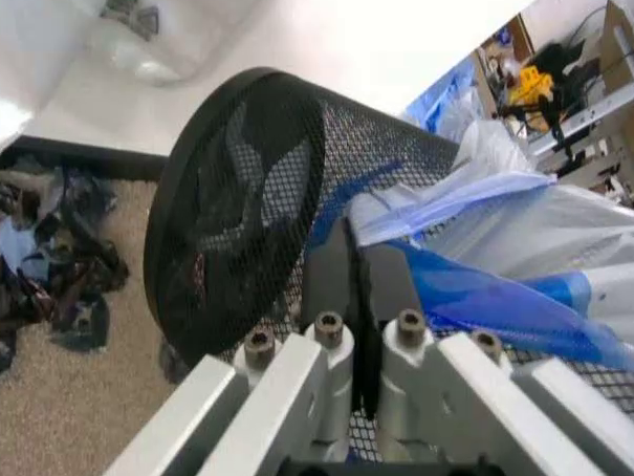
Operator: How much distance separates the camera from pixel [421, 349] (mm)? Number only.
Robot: 87
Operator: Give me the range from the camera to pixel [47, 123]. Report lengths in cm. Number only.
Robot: 35.5
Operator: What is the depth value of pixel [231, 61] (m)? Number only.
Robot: 0.375
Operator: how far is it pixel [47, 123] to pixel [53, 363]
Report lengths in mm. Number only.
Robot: 195
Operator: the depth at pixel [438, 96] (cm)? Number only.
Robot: 85.8
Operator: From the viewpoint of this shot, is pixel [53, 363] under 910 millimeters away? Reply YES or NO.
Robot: YES
